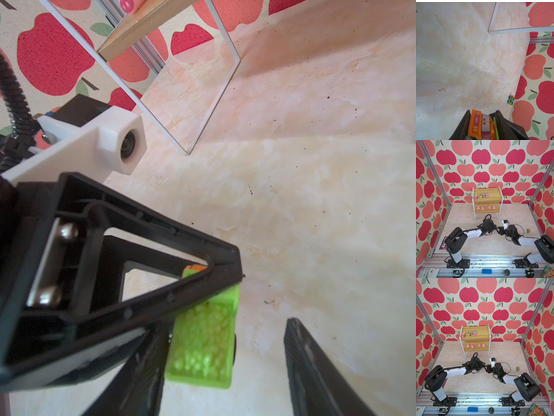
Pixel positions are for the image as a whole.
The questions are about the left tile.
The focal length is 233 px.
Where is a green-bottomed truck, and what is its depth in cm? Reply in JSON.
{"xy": [202, 345], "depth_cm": 9.3}
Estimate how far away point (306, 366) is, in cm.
7.9
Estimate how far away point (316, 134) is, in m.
0.24
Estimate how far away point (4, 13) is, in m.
0.50
